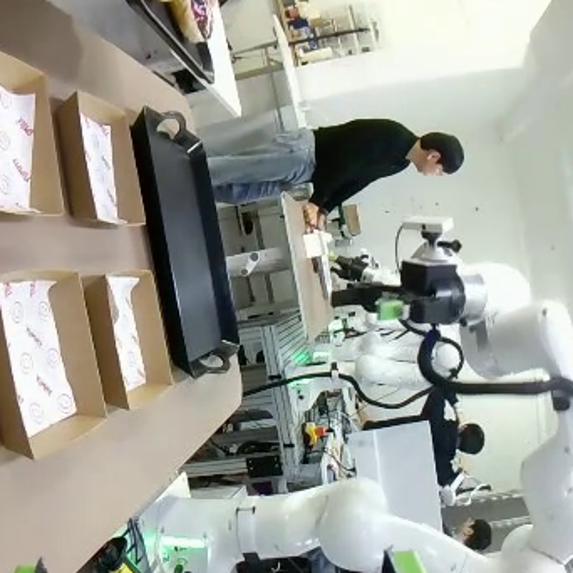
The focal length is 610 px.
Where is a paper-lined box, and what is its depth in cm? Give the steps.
Pixel: (39, 354)
Endpoints: (23, 272), (58, 448)
Apparent size = √((58 - 23)² + (448 - 272)²) = 179 px
True size ≈ 15.5 cm
Depth = focal length · true size / apparent size = 610 · 15.5 / 179 = 52.8 cm
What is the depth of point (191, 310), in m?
0.894
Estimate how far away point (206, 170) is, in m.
1.034
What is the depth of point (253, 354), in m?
2.545
